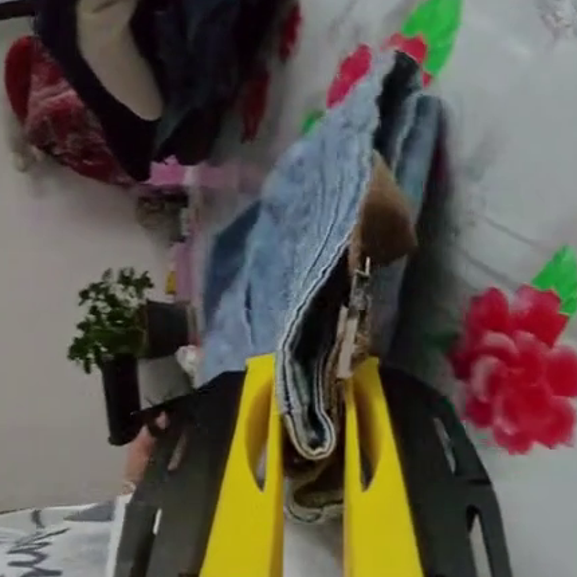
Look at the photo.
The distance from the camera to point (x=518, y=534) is 12.5cm.
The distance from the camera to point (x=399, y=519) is 6.1cm.
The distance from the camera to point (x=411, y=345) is 21.0cm.
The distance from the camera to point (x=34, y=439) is 130.8cm.
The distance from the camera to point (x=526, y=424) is 13.3cm.
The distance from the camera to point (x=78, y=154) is 137.6cm.
